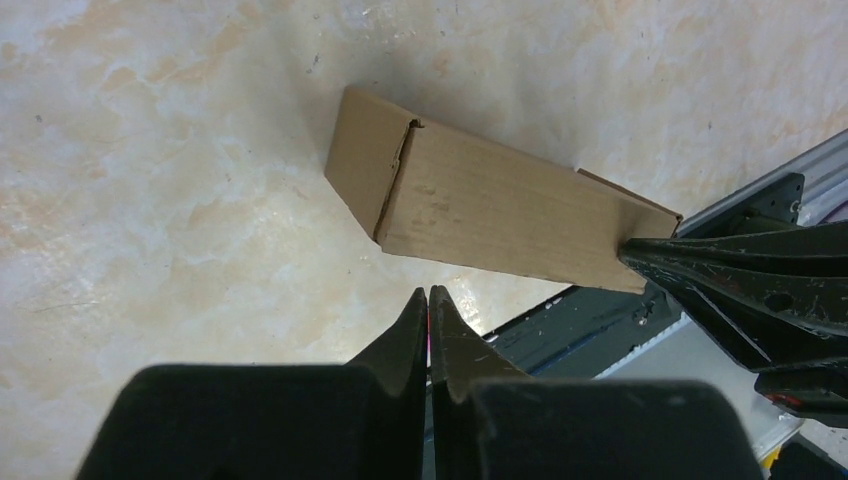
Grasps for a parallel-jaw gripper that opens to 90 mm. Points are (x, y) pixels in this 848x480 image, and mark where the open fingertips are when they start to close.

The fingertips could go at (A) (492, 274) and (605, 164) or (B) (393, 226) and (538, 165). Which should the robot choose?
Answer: A

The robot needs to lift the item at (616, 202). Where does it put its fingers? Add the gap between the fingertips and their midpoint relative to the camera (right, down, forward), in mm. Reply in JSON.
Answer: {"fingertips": [[459, 270], [538, 131]], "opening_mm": 80, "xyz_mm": [34, -19, 220]}

